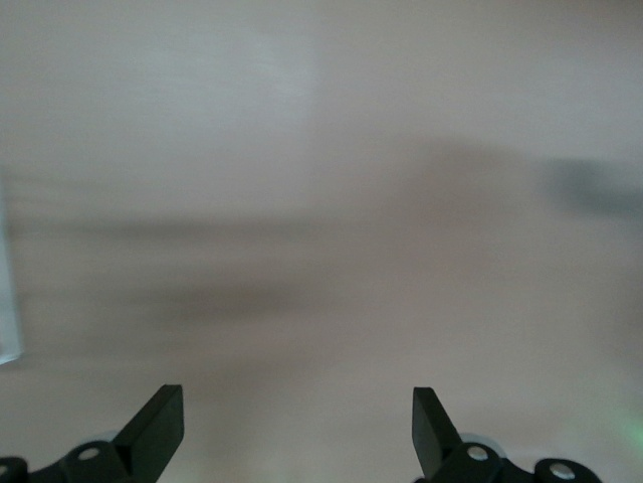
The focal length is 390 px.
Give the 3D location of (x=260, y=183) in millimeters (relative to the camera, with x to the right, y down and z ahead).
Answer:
(-78, -76, 478)

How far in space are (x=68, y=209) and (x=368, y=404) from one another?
485mm

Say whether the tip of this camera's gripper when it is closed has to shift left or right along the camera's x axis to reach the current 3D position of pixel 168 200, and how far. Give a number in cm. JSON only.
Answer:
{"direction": "left", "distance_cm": 17.4}

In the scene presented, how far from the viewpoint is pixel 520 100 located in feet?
1.756

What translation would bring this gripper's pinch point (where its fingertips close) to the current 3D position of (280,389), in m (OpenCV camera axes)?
(-0.053, 0.144, 0.393)

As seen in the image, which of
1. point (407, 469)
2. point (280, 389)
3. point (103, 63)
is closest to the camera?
point (103, 63)

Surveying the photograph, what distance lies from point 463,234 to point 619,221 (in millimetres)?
288

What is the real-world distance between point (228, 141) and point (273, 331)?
25.5 cm

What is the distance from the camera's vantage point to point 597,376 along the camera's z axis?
0.714 m

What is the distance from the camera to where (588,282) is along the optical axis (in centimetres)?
65.0

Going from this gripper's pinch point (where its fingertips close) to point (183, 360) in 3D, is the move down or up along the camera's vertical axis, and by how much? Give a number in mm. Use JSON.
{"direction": "down", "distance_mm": 89}

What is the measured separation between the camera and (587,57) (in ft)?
1.771

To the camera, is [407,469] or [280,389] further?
[407,469]

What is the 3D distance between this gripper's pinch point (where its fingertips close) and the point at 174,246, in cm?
35.8

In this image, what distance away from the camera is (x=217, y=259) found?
48.9cm

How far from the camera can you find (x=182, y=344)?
50.5cm

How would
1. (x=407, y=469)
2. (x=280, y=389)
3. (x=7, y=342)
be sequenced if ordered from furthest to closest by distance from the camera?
(x=407, y=469)
(x=280, y=389)
(x=7, y=342)

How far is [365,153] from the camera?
501 millimetres

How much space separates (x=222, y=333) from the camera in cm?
51.5

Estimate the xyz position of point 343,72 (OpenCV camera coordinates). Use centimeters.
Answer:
(2.2, -20.9, 46.9)

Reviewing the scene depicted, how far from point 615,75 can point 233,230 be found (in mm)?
583

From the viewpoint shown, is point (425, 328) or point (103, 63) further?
point (425, 328)

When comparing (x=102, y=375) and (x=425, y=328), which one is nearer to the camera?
(x=102, y=375)

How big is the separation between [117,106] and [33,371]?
0.334 m

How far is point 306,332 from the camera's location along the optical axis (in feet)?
1.788

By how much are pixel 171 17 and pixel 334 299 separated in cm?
38.6

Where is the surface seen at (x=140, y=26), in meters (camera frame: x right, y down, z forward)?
(-0.195, -0.231, 0.407)
